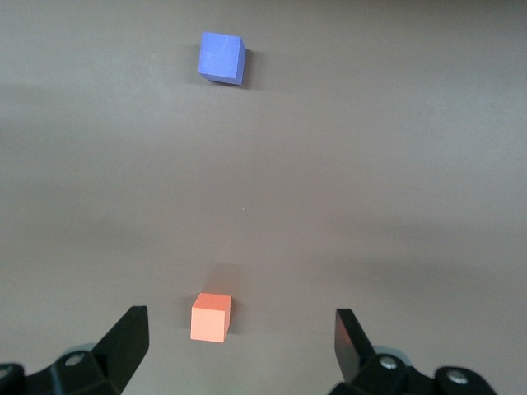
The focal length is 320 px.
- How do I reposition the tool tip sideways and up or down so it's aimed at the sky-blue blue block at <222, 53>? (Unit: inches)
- Left by 2.0 in, up by 9.5 in.
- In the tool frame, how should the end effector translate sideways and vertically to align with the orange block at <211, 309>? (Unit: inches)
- Left by 3.3 in, down by 7.2 in.
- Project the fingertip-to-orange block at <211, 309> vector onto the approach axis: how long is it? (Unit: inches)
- 15.3 in.
